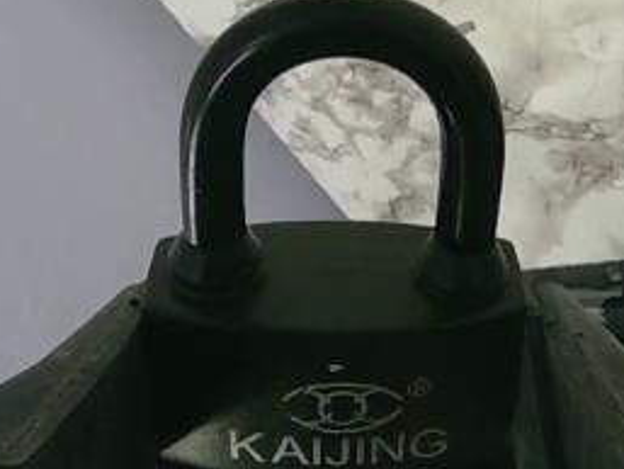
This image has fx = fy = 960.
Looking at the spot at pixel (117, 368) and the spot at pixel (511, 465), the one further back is the spot at pixel (511, 465).
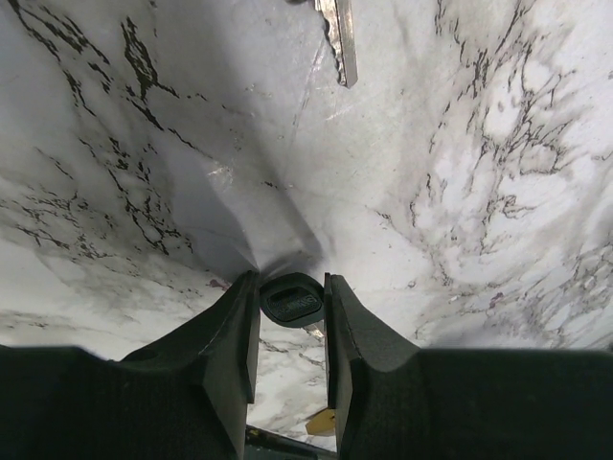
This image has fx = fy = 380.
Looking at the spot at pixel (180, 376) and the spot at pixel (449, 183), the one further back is the spot at pixel (449, 183).
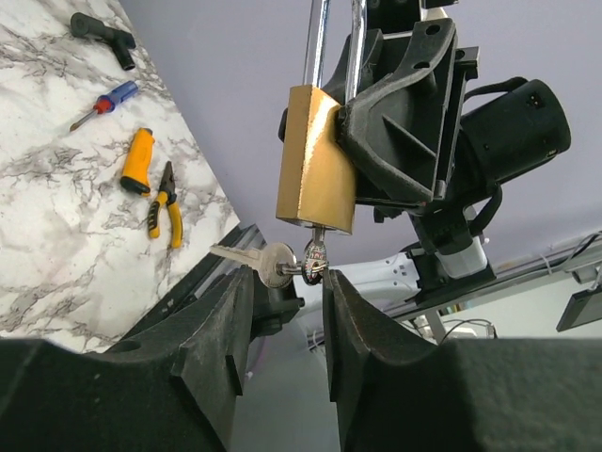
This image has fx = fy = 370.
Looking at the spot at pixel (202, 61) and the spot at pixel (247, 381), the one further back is the spot at pixel (202, 61).
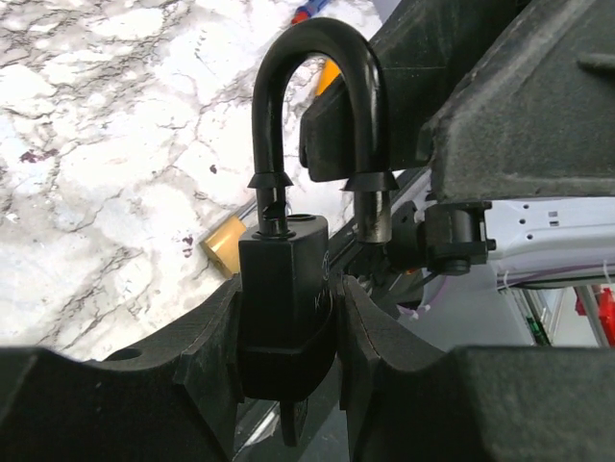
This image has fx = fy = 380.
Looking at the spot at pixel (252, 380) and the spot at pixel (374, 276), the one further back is the spot at pixel (374, 276).
